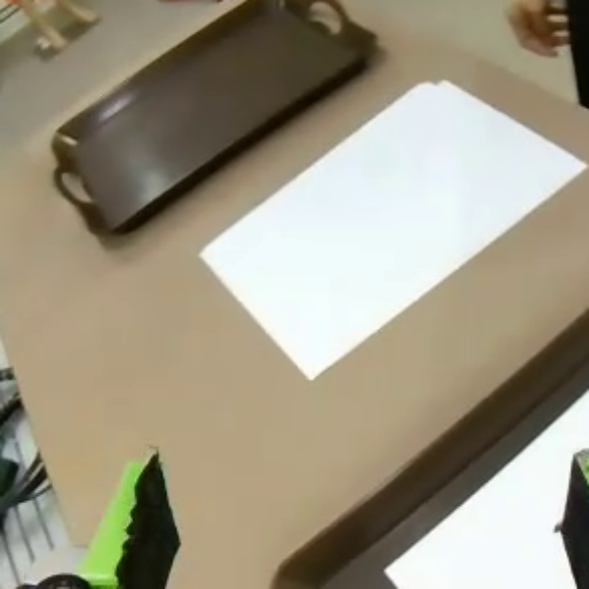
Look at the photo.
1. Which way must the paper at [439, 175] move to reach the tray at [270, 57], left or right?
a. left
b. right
a. left
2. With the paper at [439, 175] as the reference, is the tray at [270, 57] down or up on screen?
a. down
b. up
b. up
